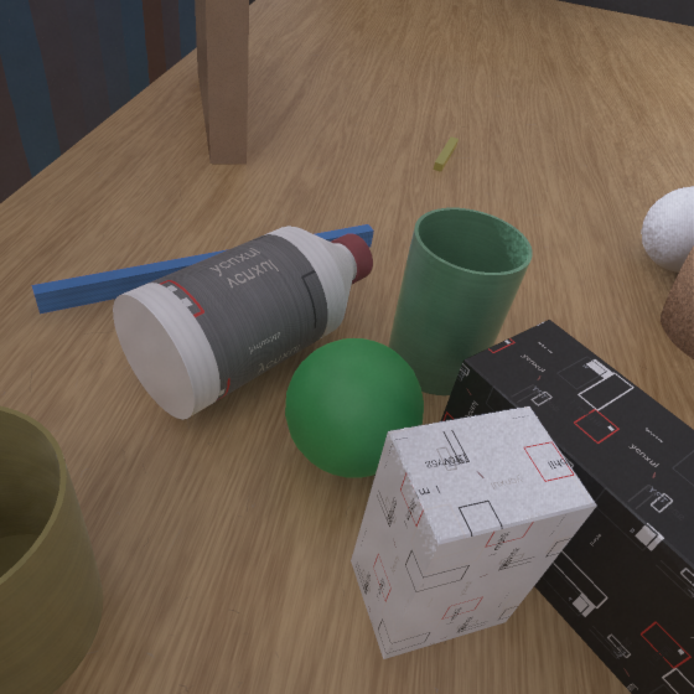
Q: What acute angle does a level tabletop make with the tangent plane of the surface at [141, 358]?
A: Roughly 90°.
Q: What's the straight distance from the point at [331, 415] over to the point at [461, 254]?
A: Roughly 0.145 m.
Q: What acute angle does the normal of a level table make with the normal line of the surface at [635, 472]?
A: Roughly 0°.
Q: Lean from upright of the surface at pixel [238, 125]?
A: Roughly 0°.
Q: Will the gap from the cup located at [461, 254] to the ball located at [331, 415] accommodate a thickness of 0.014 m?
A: Yep.
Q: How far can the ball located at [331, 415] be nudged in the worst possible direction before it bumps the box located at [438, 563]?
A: Roughly 0.026 m.
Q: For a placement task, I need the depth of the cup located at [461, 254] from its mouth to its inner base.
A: Roughly 0.081 m.
